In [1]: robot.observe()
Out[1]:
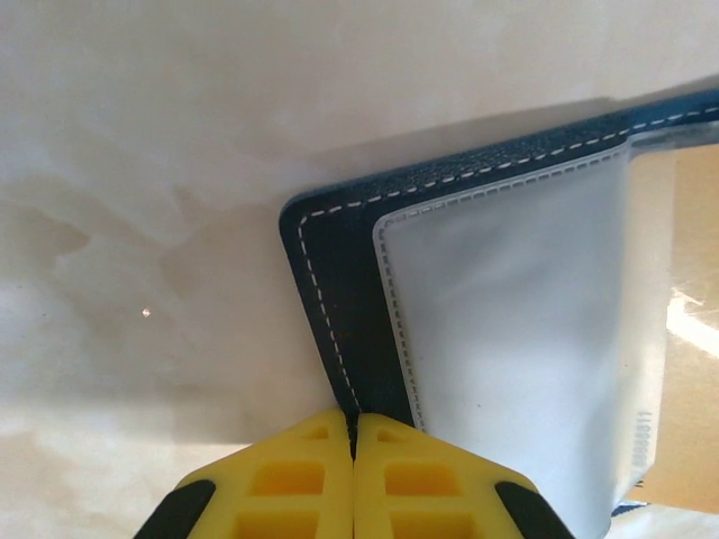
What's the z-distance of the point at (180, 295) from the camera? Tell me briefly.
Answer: Roughly 78mm.
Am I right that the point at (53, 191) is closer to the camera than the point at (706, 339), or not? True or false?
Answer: true
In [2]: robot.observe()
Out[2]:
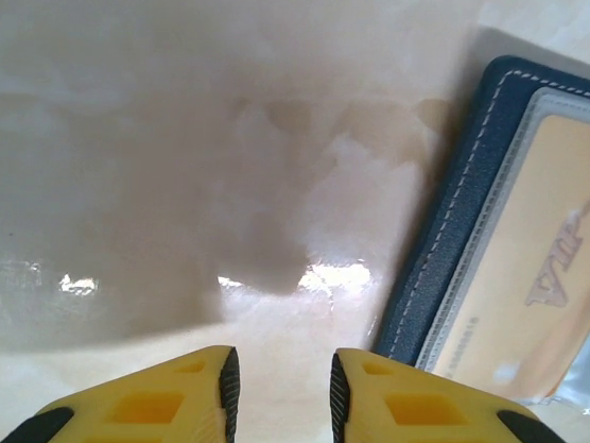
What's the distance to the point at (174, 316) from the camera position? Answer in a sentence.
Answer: It's about 100mm away.
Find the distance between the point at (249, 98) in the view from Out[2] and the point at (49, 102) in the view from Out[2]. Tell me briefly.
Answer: About 38mm.
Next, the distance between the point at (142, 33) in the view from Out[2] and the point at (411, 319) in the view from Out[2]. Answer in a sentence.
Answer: I get 92mm.
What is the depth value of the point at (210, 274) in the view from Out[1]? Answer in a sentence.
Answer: It's roughly 77mm from the lens.
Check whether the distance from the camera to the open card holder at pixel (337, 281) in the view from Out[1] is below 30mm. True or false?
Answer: false
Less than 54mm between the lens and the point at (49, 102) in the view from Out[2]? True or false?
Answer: false
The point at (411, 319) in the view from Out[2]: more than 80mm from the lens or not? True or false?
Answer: true
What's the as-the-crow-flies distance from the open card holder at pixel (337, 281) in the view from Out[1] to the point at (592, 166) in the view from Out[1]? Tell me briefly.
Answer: ~47mm
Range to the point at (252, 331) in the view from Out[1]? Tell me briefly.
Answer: 83mm or so.
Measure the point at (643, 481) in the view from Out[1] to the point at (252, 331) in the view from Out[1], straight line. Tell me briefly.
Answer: Somewhere around 102mm.
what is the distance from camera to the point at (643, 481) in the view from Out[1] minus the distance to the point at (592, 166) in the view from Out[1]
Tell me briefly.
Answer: 34mm behind.
